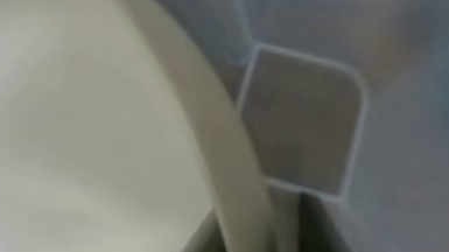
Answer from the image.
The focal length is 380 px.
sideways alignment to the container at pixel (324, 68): 0.04 metres to the right
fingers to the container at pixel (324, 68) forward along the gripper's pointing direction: 0.13 metres
